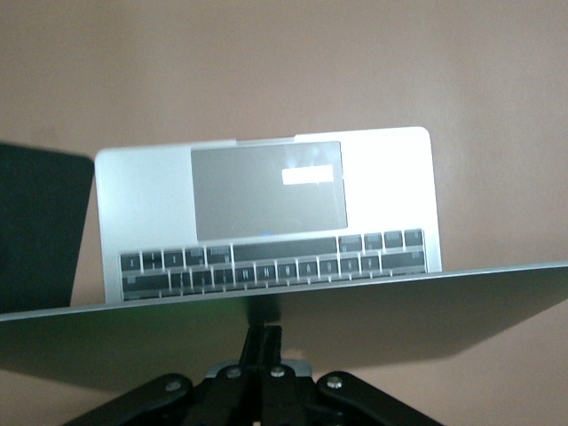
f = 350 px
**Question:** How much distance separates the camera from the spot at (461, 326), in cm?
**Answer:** approx. 32.0 centimetres

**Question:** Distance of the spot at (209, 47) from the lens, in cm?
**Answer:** approx. 31.9 centimetres

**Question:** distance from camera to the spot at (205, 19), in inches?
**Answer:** approx. 12.6 inches

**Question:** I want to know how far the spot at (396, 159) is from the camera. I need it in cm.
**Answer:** approx. 31.9 centimetres

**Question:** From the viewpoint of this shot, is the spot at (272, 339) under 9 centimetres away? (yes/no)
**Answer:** no

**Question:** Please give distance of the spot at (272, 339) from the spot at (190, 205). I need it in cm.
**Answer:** approx. 19.0 centimetres

